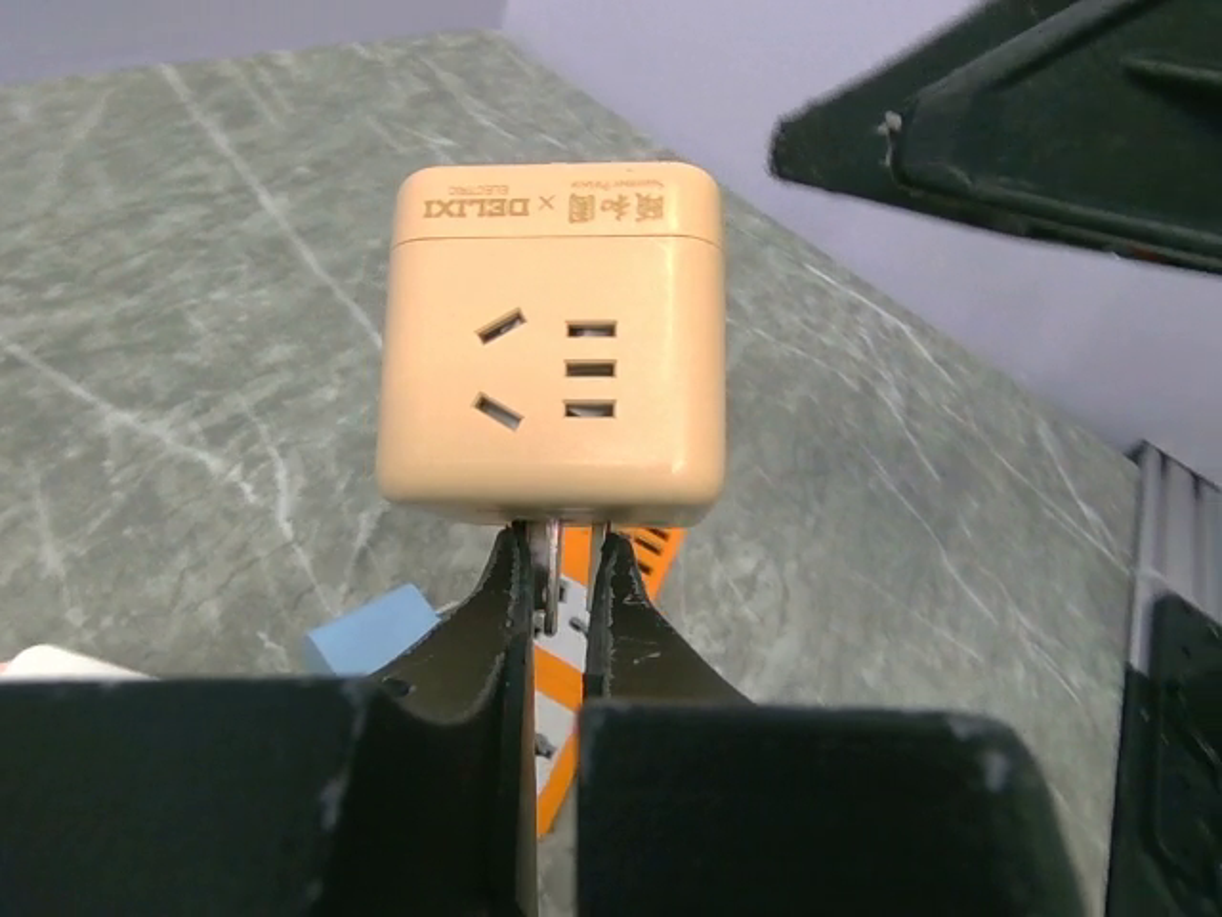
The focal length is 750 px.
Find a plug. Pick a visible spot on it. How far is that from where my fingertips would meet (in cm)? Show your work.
Where the fingertips would meet: at (578, 552), depth ≈ 14.9 cm
Plug: at (554, 362), depth ≈ 11.5 cm
Ahead = object depth − fingertip depth = 11.5 − 14.9 = -3.4 cm
Right of the fingertips ≈ -0.2 cm
Down from the fingertips ≈ -3.3 cm
Distance = √(ahead² + right² + down²) = √((-3.4)² + (-0.2)² + (-3.3)²) = 4.7 cm
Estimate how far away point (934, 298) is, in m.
0.637
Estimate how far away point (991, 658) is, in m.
0.395
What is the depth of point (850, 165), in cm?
19.8
